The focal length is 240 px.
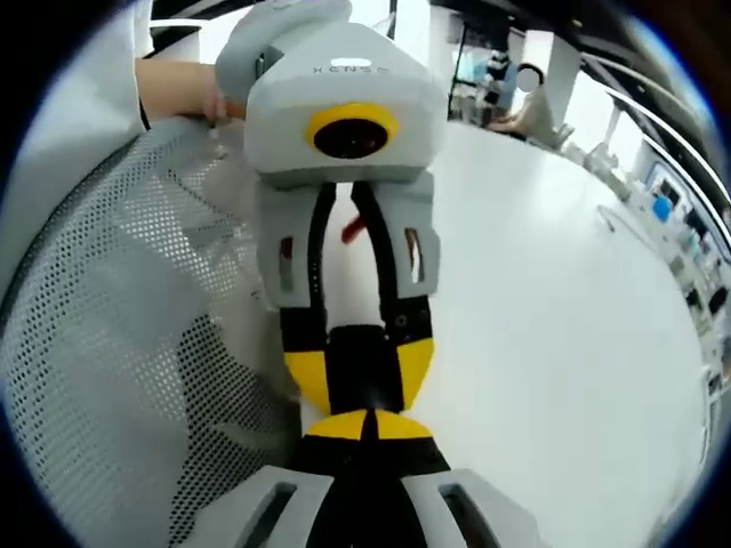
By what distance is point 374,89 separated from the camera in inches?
1.77

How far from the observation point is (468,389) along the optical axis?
0.145m

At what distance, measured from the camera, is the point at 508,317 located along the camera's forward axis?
0.179 meters

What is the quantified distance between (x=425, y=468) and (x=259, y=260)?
0.108 m

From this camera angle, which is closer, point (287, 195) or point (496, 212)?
point (287, 195)

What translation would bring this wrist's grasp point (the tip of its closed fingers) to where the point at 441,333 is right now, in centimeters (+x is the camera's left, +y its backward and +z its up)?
(-4.3, -4.2, 2.7)

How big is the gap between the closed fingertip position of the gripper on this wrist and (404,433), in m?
0.047

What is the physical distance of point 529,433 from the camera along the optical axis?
0.123 m

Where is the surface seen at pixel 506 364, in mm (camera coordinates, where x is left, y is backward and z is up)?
(-105, -155, -52)

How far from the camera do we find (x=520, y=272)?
0.211 m

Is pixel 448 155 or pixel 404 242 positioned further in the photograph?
pixel 448 155

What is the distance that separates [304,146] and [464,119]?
7.533 feet

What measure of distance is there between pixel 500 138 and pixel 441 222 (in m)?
0.599

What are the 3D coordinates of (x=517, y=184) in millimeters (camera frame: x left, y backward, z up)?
(-269, -337, 198)

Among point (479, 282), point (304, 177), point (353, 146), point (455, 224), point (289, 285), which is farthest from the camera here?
point (455, 224)

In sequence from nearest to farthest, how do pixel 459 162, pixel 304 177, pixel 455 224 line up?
pixel 304 177, pixel 455 224, pixel 459 162

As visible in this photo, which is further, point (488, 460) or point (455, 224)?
point (455, 224)

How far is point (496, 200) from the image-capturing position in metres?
0.289

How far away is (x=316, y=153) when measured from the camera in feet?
0.234

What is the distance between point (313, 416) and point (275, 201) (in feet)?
0.397

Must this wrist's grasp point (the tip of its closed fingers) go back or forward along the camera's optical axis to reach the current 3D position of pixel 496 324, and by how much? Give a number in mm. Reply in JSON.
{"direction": "forward", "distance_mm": 47}

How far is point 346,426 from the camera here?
0.284 ft

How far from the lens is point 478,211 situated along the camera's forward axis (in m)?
0.265

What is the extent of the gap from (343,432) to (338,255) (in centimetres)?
15.7

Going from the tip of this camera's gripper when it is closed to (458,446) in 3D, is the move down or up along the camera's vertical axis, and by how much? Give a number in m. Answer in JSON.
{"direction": "down", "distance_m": 0.040}

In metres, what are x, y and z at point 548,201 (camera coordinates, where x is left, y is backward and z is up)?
(-0.326, -0.320, 0.168)

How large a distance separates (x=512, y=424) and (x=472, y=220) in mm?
216
